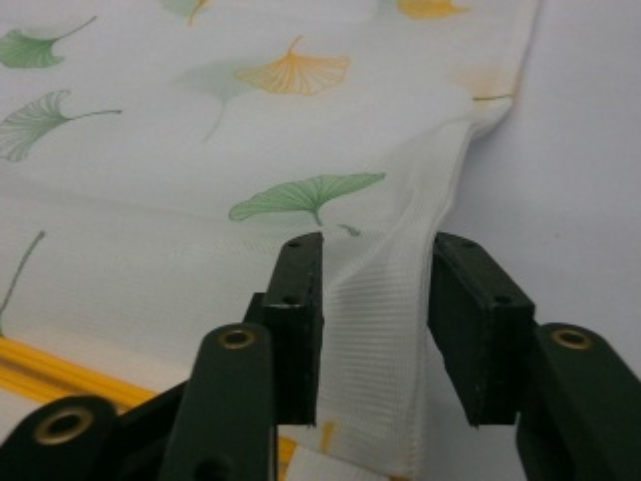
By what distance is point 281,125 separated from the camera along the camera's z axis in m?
0.200

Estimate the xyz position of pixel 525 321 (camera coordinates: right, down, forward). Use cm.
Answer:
(3.3, 1.3, 6.9)

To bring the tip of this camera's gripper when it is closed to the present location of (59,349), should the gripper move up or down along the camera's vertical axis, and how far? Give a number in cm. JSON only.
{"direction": "down", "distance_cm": 2.7}

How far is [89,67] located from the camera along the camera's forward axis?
24.3 centimetres

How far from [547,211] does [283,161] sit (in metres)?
0.107

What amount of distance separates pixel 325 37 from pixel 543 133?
127 mm

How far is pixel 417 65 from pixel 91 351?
0.618ft

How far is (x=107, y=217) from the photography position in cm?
17.6

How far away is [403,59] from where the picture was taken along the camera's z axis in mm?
220

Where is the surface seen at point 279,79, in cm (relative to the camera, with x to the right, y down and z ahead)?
(-2.0, -8.1, 22.0)

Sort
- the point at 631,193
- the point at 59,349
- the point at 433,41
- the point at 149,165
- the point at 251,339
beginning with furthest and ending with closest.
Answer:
the point at 433,41 → the point at 149,165 → the point at 631,193 → the point at 59,349 → the point at 251,339

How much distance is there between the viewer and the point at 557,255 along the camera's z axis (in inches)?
5.86

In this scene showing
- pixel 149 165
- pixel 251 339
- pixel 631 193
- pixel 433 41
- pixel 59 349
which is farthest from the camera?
pixel 433 41

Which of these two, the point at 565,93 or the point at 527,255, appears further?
the point at 565,93

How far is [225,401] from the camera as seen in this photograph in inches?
2.18

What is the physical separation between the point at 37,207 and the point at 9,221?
0.011 meters

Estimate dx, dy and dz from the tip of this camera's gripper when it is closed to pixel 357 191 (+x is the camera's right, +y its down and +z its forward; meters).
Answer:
(0.001, -0.025, 0.056)

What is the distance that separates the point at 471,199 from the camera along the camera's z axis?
167mm

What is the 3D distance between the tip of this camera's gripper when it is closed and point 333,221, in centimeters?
5.2

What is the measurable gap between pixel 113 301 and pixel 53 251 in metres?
0.044

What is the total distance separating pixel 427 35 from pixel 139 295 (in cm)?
19.4

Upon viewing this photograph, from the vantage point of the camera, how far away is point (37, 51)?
0.851ft

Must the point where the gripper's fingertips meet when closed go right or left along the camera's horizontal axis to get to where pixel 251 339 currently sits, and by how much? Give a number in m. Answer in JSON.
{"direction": "left", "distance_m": 0.024}

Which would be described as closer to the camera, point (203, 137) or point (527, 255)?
point (527, 255)

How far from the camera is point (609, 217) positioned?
6.14 inches

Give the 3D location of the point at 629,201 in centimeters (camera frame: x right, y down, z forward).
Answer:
(11.7, -1.5, 15.9)

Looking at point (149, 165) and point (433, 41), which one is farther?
point (433, 41)
